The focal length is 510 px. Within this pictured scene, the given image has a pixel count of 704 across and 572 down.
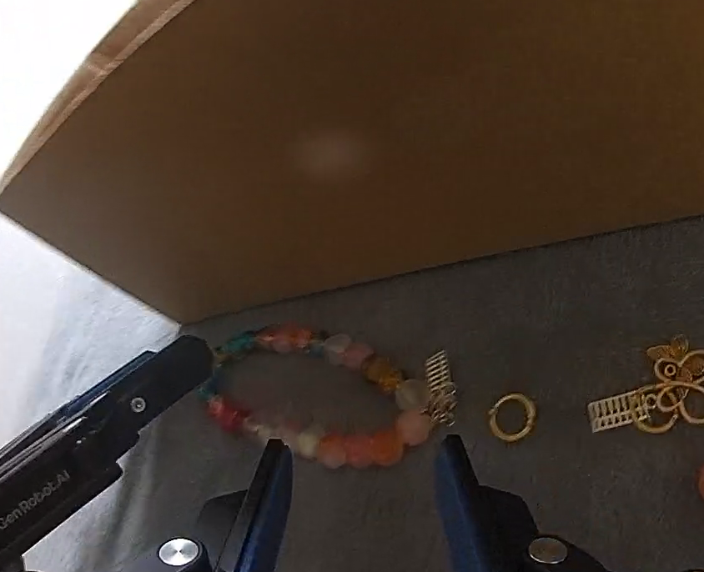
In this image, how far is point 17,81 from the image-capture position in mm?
1028

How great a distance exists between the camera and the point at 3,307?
0.957m

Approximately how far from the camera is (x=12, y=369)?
951mm

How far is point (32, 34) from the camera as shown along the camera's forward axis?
3.480ft

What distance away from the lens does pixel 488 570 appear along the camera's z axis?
0.069m

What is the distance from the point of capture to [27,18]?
3.430 ft
